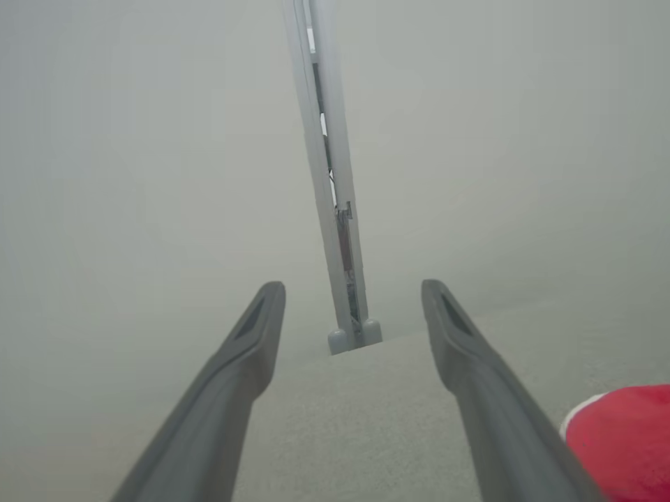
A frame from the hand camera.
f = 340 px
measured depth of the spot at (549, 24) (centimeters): 60.3
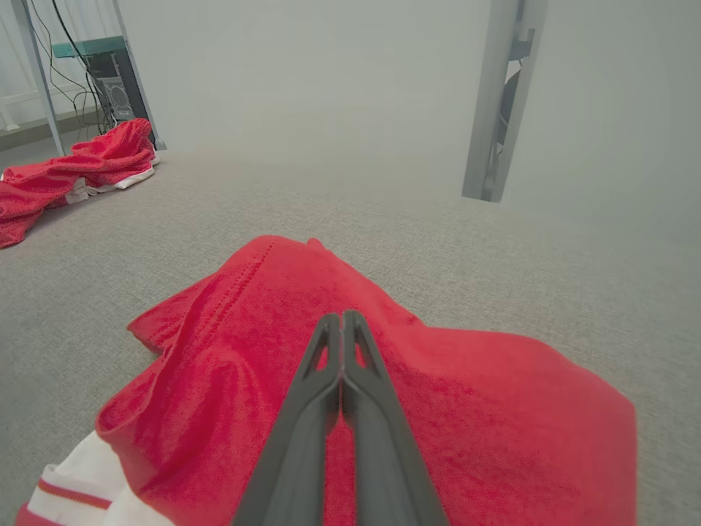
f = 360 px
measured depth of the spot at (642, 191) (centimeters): 54.0
